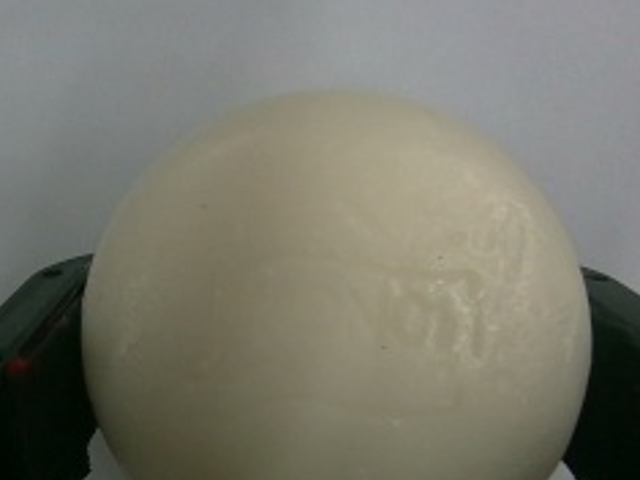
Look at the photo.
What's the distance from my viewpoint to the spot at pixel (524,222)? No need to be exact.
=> Maybe 3 inches.
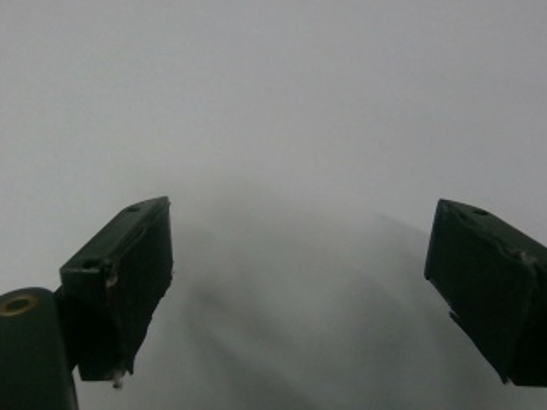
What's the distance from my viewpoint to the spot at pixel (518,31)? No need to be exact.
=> Maybe 9 inches.
